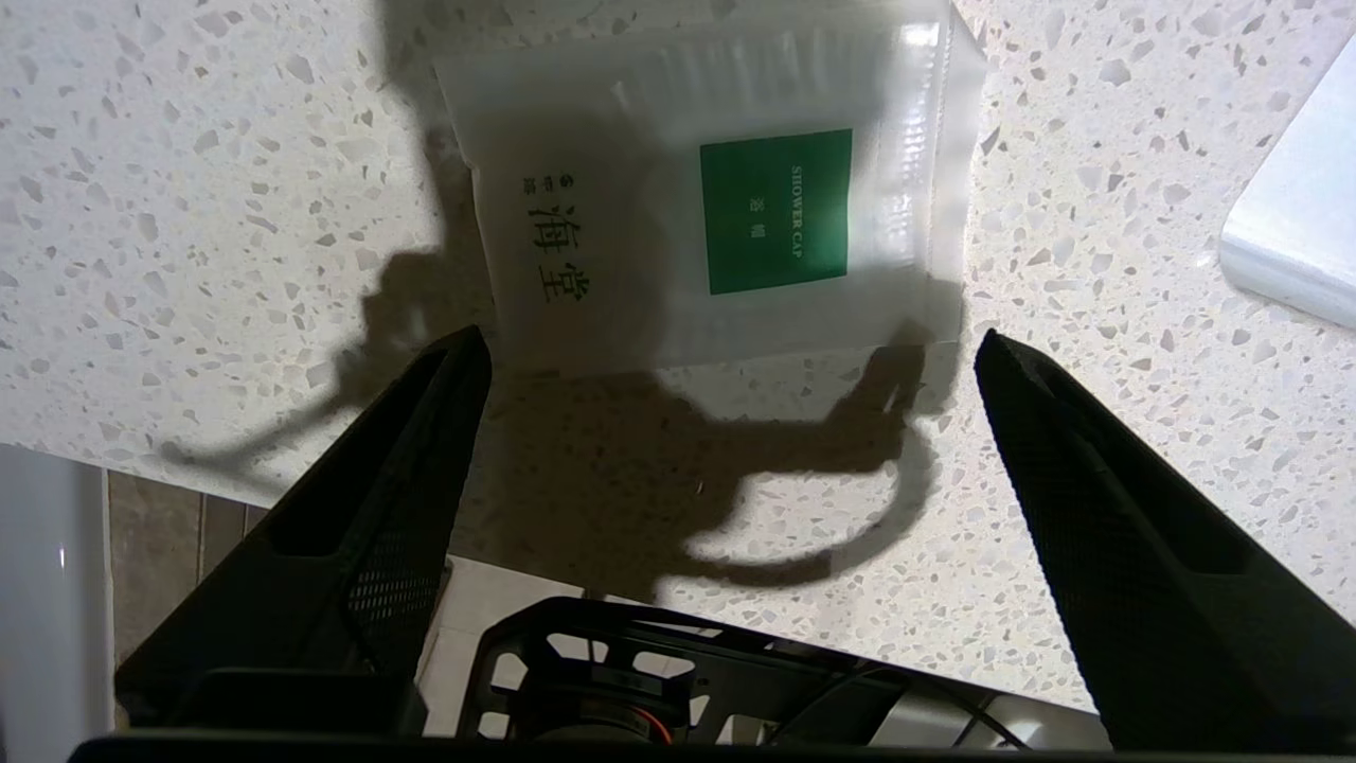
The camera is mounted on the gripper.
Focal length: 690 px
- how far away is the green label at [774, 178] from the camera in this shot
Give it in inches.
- It's 5.3 in away.
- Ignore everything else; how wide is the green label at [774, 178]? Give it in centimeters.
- My estimate is 2.9 cm.
